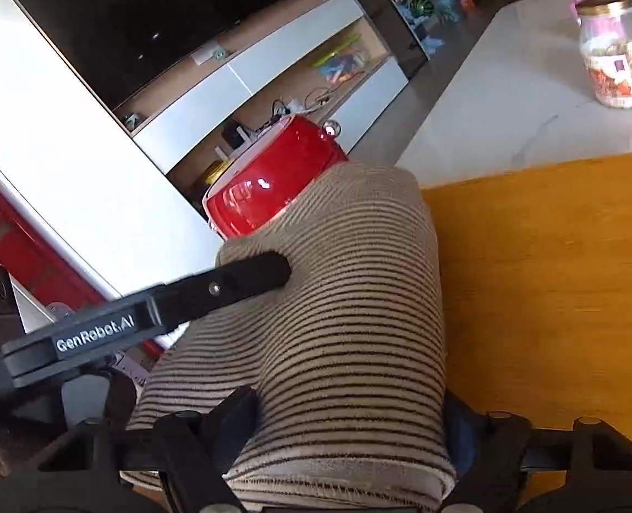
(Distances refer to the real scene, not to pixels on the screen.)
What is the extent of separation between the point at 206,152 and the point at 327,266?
6.132 feet

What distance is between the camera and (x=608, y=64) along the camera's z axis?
36.9 cm

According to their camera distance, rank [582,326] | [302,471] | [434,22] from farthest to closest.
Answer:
[434,22] > [582,326] > [302,471]

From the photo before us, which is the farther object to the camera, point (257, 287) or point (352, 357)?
point (257, 287)

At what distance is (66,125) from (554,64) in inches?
57.84

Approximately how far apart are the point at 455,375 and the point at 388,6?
2.935m

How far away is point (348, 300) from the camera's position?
134 mm

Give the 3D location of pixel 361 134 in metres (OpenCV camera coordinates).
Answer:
(0.238, -0.671, 2.176)

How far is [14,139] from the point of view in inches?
44.62

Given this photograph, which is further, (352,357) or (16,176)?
(16,176)

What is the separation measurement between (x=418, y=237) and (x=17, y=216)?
1.683m

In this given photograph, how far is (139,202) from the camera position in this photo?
4.646ft

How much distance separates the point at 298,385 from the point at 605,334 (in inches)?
4.86

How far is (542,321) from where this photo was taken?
6.29 inches

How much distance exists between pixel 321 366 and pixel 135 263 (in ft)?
4.912

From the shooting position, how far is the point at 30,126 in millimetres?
1158

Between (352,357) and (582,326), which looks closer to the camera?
(352,357)

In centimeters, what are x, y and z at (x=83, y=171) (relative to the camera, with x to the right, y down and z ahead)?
(-84.0, -32.5, 129.7)

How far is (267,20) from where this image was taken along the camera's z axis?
1963mm

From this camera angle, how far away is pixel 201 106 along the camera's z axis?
5.254ft

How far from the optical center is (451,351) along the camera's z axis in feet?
0.594

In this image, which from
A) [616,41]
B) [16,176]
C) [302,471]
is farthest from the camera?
[16,176]

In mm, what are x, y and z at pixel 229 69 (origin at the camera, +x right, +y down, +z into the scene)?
(-392, -842, 1684)
